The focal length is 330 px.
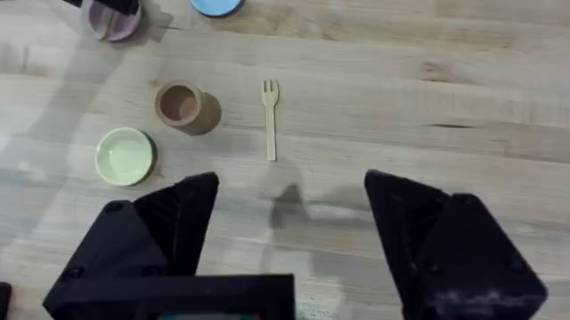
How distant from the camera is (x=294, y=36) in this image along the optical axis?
0.450 meters

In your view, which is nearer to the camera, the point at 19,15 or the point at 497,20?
the point at 497,20

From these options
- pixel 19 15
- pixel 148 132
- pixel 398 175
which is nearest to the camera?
pixel 398 175

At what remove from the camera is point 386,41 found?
441 millimetres

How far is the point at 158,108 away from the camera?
391 millimetres

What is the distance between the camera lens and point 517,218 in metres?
0.404

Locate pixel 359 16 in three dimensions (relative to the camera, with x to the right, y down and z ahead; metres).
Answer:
(0.097, -0.192, 0.448)

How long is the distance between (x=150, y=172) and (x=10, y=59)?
0.276 m

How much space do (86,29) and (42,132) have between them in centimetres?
16.1

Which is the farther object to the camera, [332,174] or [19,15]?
[19,15]

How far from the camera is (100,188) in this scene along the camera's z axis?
44.2 cm

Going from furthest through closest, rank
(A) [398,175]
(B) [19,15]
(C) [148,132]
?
(B) [19,15] → (C) [148,132] → (A) [398,175]

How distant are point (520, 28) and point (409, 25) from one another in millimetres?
145

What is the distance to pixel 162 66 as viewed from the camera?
1.500 feet

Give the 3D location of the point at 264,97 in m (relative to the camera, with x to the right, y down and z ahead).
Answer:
(-0.032, -0.078, 0.437)

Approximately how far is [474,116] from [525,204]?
126 millimetres

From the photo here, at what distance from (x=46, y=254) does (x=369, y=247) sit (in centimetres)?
42.7

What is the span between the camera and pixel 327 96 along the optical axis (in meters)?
0.437

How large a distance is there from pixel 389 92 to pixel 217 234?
0.294 metres

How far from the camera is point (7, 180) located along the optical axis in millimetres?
451

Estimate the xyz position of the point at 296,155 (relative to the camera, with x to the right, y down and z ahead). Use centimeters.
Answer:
(1.0, 0.0, 43.1)

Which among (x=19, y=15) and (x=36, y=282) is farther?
(x=19, y=15)

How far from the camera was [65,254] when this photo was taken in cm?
43.4
